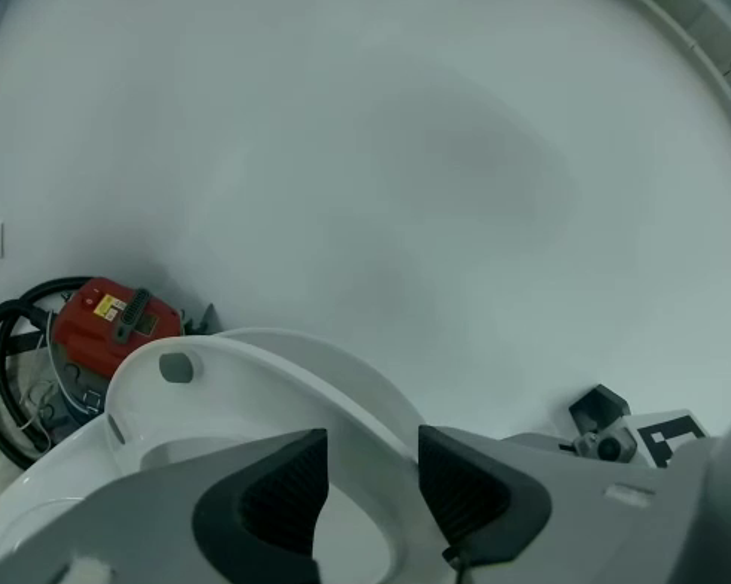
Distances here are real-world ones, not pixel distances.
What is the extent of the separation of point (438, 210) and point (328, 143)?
313 millimetres

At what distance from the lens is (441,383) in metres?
0.45

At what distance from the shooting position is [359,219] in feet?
1.60

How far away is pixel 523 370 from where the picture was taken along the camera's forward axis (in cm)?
39.7

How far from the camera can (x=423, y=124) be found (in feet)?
1.45

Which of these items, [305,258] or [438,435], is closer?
[438,435]

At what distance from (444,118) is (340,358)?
1.804 ft

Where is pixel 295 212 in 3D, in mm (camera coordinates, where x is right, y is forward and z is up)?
(-169, 530, 195)

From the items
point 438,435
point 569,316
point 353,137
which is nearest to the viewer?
point 438,435

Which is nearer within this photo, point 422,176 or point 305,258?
point 422,176

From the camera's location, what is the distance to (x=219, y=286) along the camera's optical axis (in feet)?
2.00

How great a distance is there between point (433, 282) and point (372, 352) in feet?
0.67

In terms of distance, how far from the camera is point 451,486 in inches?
2.33

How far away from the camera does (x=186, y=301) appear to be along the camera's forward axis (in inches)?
26.00

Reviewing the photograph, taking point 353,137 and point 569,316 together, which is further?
point 353,137

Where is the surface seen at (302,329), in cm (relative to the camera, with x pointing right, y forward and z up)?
(-15.4, 53.5, -9.1)

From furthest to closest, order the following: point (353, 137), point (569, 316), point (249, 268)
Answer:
point (249, 268)
point (353, 137)
point (569, 316)

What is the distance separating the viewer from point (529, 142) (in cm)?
38.0

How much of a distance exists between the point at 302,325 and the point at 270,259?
0.617 ft

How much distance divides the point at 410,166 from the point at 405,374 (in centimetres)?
45.6

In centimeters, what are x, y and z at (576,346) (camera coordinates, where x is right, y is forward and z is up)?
(45.6, 36.2, -10.5)

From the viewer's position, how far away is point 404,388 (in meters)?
0.47

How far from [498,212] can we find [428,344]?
312 millimetres
